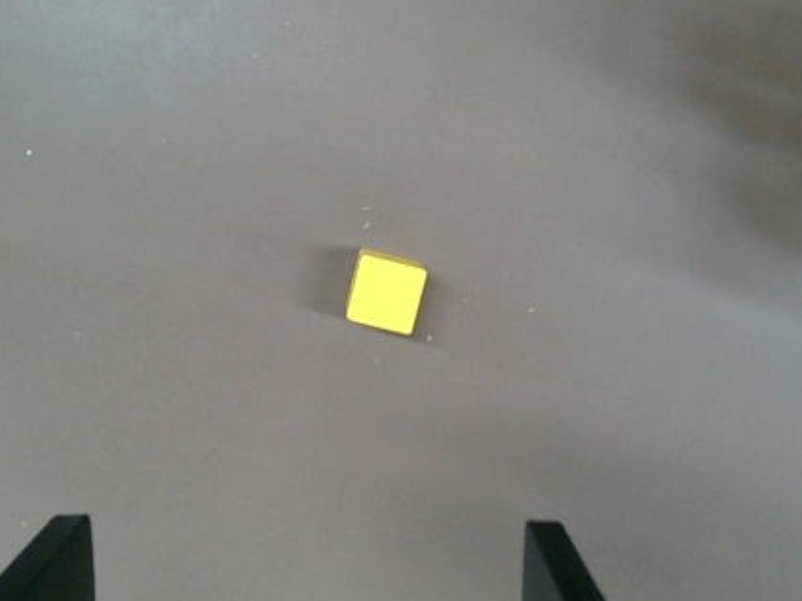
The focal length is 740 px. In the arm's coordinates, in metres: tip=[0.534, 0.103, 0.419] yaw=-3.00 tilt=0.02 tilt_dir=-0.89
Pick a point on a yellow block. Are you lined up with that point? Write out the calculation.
Yellow block: at (386, 286)
Spot straight below the gripper: (350, 303)
Offset right in the image ≈ 0.026 m
Offset up in the image ≈ 0.012 m
Image right, in the arm's axes = (cos(yaw), sin(yaw)) = (cos(-3.00), sin(-3.00)) = (-0.990, -0.141)
Image up, in the arm's axes = (-sin(yaw), cos(yaw)) = (0.141, -0.990)
Move = offset right * image right + offset up * image up = 0.026 * (-0.990, -0.141) + 0.012 * (0.141, -0.990) = (-0.024, -0.016) m
Goal = tip + move = (0.534, 0.103) + (-0.024, -0.016) = (0.510, 0.087) m
Distance to move = sqrt((-0.024)^2 + (-0.016)^2) = 0.029 m
Lined up (within 0.02 m)? 0.029 >= 0.02, so no
